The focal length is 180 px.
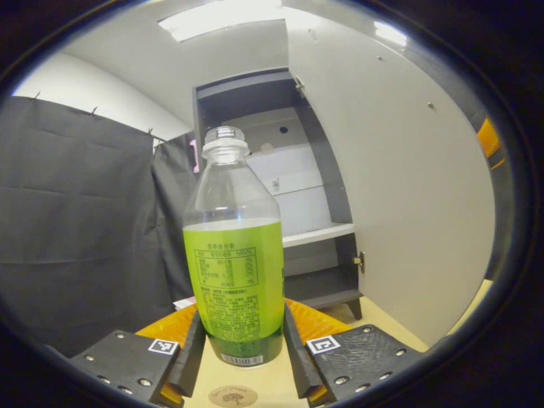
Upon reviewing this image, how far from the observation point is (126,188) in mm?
958

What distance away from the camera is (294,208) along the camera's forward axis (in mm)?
762

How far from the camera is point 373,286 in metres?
0.34

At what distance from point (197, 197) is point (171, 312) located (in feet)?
4.33

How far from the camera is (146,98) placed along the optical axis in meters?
1.84

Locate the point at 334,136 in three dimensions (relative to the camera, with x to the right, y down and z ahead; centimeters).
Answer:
(17.4, -20.2, 43.6)

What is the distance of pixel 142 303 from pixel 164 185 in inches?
39.14

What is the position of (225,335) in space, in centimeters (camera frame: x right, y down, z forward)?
(-2.2, 8.7, 7.7)

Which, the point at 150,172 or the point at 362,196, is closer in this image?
the point at 362,196

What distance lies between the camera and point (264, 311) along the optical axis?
0.275ft

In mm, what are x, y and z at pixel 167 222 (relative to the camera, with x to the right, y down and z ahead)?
(-731, 153, 1117)

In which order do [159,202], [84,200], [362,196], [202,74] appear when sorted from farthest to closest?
[202,74] → [159,202] → [84,200] → [362,196]

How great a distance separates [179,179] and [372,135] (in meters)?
1.32

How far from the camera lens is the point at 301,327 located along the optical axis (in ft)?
0.28

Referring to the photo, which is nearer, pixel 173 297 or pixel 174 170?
pixel 173 297

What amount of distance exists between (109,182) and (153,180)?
1.430 feet

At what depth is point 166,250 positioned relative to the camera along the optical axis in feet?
3.49

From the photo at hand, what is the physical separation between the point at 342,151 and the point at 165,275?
1.28 m

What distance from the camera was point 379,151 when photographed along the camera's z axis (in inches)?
10.70

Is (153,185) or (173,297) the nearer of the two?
(173,297)

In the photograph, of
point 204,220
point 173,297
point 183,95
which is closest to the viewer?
point 204,220

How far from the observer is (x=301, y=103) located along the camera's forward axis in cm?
66.9

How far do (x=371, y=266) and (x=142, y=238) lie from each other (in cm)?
125.1
